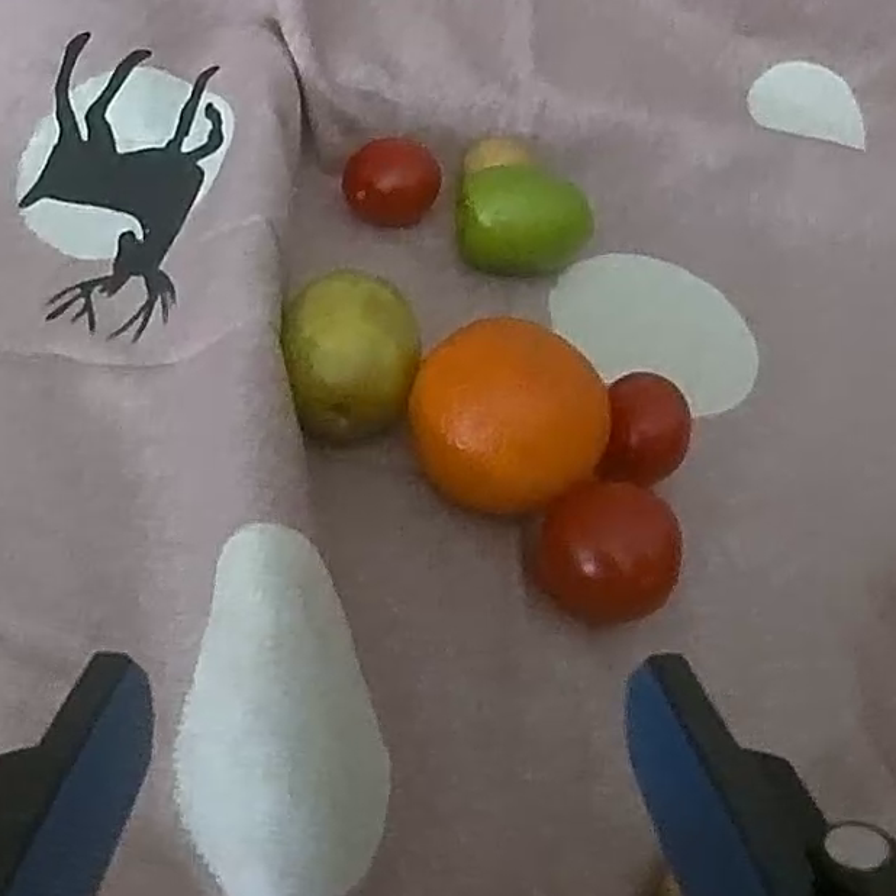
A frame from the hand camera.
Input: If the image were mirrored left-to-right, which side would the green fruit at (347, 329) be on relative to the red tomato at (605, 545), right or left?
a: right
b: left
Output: a
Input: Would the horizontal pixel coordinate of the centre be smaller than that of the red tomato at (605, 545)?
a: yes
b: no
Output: a
